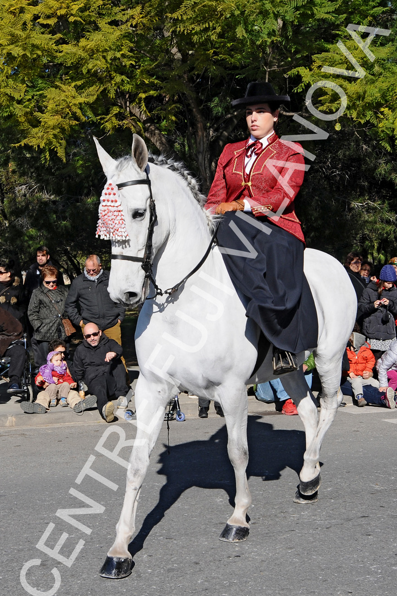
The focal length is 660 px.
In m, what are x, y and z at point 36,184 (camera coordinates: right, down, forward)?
(-3.95, -2.76, 16.05)

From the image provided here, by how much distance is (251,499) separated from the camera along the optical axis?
15.9ft

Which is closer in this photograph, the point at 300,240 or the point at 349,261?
the point at 300,240

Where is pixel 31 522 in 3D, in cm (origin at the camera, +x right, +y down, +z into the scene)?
(-119, 159, 465)

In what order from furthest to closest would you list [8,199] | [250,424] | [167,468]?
[8,199] → [250,424] → [167,468]

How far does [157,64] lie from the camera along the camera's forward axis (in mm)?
9699

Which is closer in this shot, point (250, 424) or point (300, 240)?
point (300, 240)

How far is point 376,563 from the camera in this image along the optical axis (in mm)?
3878

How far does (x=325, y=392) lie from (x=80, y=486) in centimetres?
220

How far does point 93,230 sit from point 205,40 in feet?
25.6

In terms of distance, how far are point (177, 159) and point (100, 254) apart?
10.4m

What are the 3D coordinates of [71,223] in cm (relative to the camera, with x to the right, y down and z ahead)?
(-303, -178, 1564)

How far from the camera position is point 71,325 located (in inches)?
390

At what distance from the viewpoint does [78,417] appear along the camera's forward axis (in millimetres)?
8664

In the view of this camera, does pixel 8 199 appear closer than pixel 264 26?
No

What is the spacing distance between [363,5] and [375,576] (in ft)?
27.6

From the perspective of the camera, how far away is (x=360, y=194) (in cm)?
1642

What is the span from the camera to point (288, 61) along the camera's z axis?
9636mm

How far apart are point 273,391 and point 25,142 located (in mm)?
4912

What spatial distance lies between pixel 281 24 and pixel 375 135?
7.94 ft

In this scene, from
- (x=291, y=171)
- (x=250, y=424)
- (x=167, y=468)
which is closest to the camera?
(x=291, y=171)

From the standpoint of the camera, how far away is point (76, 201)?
16.1 metres

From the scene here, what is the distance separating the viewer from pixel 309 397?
543 centimetres
